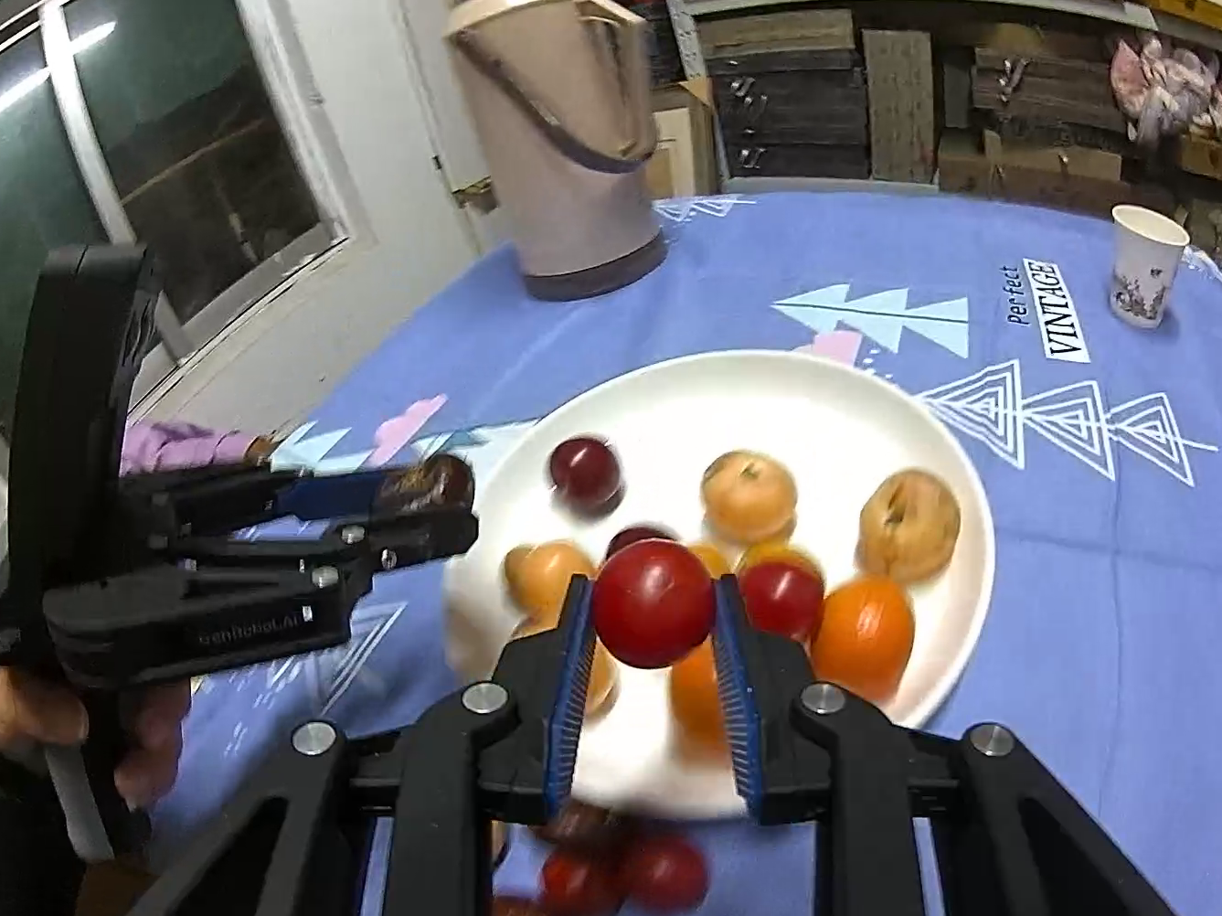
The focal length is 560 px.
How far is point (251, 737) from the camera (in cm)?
24.2
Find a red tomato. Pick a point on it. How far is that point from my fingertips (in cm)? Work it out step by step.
Where the fingertips would meet: at (655, 609), depth ≈ 12.9 cm
Red tomato: at (653, 604), depth ≈ 10.8 cm
Ahead = object depth - fingertip depth = 10.8 - 12.9 = -2.1 cm
Right of the fingertips ≈ -0.1 cm
Down from the fingertips ≈ -0.7 cm
Total distance = √(ahead² + right² + down²) = √((-2.1)² + (-0.1)² + (-0.7)²) = 2.2 cm
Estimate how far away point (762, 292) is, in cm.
46.5
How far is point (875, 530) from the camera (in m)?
0.22
